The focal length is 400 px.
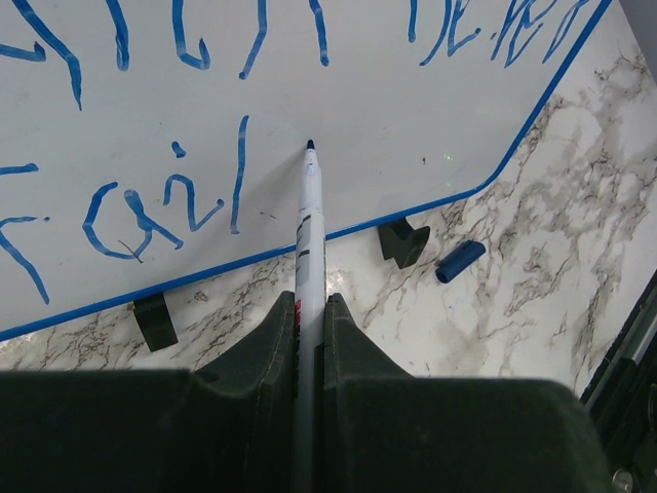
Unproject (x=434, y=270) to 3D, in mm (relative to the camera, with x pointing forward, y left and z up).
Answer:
(280, -72, -13)

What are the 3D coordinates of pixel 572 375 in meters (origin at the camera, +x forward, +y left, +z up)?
(0.340, -0.206, -0.106)

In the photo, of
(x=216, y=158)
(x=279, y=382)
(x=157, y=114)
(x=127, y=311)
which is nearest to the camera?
(x=279, y=382)

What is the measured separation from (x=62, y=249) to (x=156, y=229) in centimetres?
3.2

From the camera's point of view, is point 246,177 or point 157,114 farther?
point 246,177

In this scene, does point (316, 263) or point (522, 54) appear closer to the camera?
point (316, 263)

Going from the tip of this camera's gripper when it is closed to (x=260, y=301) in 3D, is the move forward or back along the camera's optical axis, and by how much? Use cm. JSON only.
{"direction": "forward", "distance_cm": 7.5}

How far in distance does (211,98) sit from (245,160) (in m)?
0.030

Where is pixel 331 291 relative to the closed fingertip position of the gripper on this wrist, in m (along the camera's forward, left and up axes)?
(0.094, -0.006, -0.005)

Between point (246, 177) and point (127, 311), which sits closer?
point (246, 177)

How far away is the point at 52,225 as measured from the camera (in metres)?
0.133

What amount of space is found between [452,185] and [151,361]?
187mm

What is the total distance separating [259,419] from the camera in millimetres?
68

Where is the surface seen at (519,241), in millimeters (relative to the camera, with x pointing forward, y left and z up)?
(319, -151, 8)

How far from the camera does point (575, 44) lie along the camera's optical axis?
7.35 inches

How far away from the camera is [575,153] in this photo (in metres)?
0.358

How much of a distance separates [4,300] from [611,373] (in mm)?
446

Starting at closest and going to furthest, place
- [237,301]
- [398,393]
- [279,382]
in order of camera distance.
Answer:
[398,393], [279,382], [237,301]

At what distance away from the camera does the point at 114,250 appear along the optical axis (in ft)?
0.500

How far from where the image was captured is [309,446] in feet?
0.310

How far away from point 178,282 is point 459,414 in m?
0.171

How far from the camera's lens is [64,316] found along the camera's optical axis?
0.166 metres

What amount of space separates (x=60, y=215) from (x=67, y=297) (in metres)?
0.043

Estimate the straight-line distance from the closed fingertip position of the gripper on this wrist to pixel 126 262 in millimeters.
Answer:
77

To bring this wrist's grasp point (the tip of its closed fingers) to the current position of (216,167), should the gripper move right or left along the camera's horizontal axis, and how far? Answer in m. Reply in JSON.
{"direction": "left", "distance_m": 0.036}

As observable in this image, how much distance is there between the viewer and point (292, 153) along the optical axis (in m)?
0.159

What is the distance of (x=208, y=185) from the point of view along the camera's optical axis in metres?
0.151
